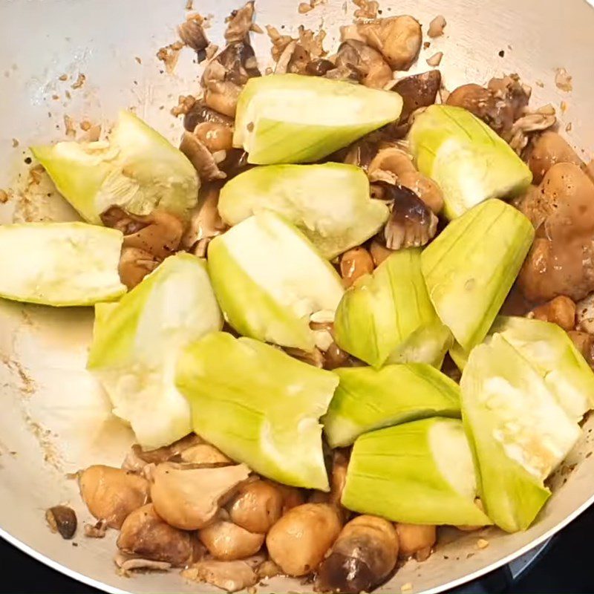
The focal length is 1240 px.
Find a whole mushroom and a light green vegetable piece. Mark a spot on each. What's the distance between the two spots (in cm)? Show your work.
Whole mushroom: at (156, 539), depth ≈ 45.6 cm
Light green vegetable piece: at (512, 432), depth ≈ 45.4 cm
Offset across the image ≈ 13.6 cm
Depth offset = 45.6 - 45.4 = 0.2 cm
Straight-line distance = sqrt(offset across the image^2 + depth offset^2) = sqrt(13.6^2 + 0.2^2) = 13.6 cm
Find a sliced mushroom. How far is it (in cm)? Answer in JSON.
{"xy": [193, 492], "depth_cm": 45.9}
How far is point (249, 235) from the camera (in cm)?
49.9
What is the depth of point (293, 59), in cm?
56.8
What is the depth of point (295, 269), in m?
0.499
